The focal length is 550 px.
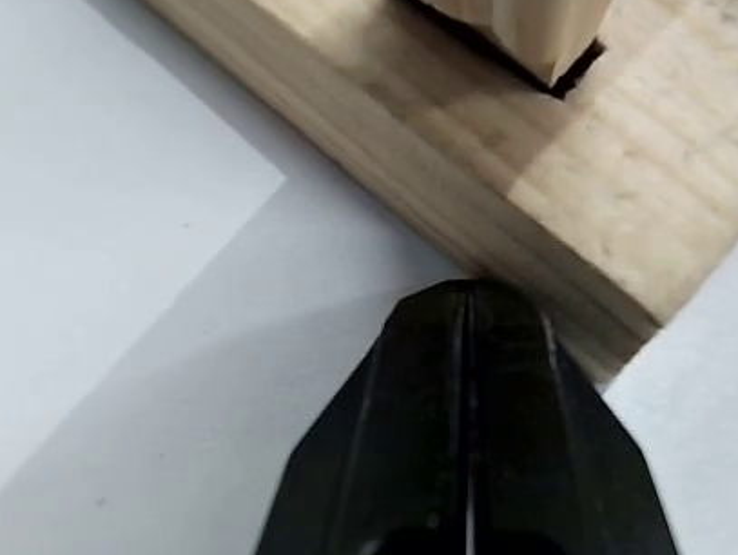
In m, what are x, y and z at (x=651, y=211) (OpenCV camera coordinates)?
(0.037, -0.009, 0.067)

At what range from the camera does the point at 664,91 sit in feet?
0.245

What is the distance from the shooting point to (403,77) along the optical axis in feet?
0.264

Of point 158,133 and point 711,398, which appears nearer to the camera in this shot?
point 711,398

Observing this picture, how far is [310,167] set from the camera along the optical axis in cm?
11.6

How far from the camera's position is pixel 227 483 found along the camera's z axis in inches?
3.73

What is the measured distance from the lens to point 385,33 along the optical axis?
84 millimetres

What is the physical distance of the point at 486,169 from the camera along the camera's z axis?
7.3cm

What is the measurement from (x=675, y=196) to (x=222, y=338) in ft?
0.258

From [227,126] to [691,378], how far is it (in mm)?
105

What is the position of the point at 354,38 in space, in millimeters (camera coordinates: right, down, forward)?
(-2, -36, 84)

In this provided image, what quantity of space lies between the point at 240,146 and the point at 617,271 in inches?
3.32

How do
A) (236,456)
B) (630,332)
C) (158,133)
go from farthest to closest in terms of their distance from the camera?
(158,133)
(236,456)
(630,332)

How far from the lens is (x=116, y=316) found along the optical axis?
0.109 metres

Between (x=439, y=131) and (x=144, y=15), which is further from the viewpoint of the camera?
(x=144, y=15)

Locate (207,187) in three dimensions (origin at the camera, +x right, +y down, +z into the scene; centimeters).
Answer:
(-3.2, -1.8, 11.7)

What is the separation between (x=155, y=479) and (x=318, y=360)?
31 mm

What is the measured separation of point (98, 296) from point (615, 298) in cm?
9.2

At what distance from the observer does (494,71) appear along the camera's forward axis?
79mm

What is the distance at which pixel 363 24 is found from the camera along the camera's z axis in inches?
3.35

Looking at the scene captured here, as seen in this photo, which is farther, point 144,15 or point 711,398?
point 144,15

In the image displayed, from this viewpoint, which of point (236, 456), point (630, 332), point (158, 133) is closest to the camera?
point (630, 332)
